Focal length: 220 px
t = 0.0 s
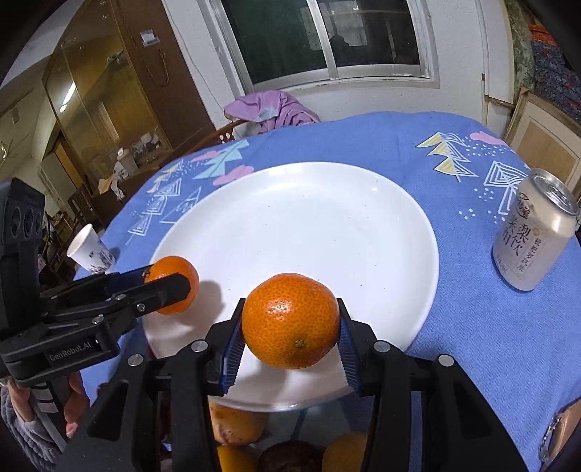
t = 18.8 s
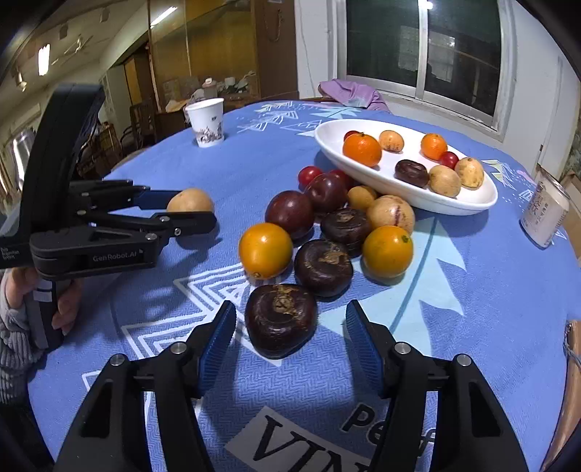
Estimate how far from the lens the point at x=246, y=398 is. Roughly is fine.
103 mm

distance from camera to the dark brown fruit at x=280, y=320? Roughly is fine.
118 mm

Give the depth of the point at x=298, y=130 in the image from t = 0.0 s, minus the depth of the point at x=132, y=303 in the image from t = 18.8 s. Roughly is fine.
267 mm

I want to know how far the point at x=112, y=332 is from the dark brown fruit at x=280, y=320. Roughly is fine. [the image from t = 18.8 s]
139 mm

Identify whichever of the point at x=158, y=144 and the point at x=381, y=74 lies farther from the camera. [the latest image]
the point at x=381, y=74

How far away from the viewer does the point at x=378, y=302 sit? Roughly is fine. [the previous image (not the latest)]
151 mm

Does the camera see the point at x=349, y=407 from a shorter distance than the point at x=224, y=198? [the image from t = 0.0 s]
yes

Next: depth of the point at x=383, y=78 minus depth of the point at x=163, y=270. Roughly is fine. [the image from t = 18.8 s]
901 mm

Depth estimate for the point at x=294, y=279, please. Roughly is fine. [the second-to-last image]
99 mm

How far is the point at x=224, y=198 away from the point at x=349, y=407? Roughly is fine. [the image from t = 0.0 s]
251 mm

